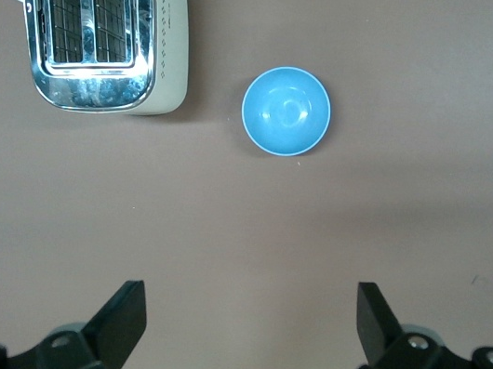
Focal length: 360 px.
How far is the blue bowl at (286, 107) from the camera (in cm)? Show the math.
Real size ≈ 13.7 cm
Edge pixels: (286, 67), (286, 155)
Size in the image = 155 - 67 = 88 px
Depth = focal length * real size / size in the image = 360 * 13.7 / 88 = 56.0 cm
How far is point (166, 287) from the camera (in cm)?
64.4
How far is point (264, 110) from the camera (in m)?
0.59
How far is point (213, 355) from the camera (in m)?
0.66
